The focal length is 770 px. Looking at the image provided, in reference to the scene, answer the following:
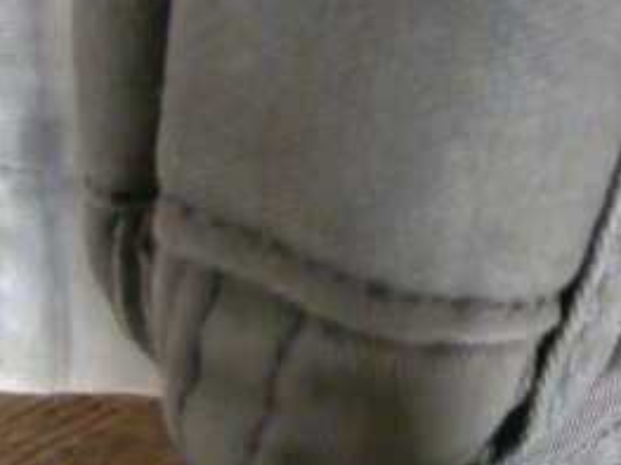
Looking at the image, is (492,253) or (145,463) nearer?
(492,253)

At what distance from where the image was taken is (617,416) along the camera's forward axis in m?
0.140

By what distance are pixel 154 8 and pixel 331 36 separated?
0.089 ft

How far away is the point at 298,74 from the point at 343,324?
0.086ft

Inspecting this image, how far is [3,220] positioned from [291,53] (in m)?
0.048

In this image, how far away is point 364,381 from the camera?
0.079 metres

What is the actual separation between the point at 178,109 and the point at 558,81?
0.041m

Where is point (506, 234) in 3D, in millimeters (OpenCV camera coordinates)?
(21, 0, 79)

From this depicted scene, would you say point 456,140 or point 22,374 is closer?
point 456,140

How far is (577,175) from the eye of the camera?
8.1 centimetres

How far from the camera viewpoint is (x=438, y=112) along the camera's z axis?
2.94 inches

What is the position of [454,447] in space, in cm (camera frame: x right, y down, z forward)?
(1.5, 2.2, 7.9)

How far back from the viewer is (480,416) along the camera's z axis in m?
0.082

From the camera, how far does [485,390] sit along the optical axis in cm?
8.2

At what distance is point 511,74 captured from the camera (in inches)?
2.91

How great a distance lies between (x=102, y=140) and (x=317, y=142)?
0.034 metres

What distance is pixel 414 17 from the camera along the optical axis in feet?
0.242

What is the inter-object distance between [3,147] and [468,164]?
0.062 metres

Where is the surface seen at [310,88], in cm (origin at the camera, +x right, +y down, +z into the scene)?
(0.0, -1.5, 7.8)

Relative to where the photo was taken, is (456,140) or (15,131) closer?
(456,140)

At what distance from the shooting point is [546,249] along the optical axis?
0.082 meters
